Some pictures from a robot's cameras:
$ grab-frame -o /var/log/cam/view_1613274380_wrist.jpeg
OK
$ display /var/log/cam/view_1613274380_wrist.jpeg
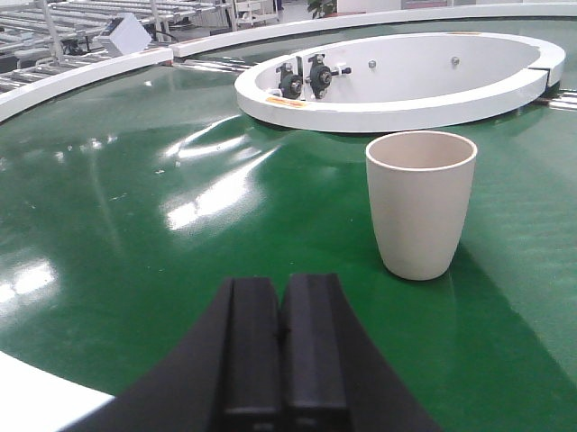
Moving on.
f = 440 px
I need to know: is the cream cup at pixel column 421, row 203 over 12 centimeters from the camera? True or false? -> True.
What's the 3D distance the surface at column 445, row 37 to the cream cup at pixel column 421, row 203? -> 89.9 centimeters.
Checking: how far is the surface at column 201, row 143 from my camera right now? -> 70.1 centimeters.
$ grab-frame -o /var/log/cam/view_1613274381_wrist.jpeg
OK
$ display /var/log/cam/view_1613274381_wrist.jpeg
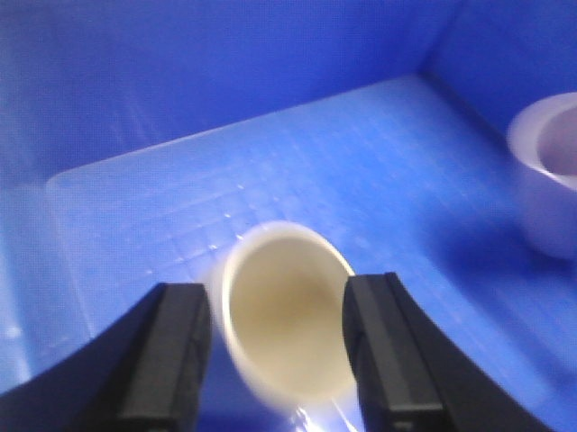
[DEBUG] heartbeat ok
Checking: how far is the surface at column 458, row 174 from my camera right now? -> 40.3 centimeters.
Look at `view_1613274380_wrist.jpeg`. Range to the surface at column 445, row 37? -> 106.5 centimeters.
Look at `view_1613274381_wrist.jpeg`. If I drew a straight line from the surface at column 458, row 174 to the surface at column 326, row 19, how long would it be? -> 18.0 centimeters.
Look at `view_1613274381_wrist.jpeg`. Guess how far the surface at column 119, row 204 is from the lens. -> 32.2 centimeters.
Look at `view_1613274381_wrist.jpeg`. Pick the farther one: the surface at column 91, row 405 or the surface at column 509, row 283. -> The surface at column 509, row 283.
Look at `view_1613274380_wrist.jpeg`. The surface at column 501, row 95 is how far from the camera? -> 62.8 centimeters.
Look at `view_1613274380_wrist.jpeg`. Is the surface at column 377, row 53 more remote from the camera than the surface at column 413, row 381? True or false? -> True.
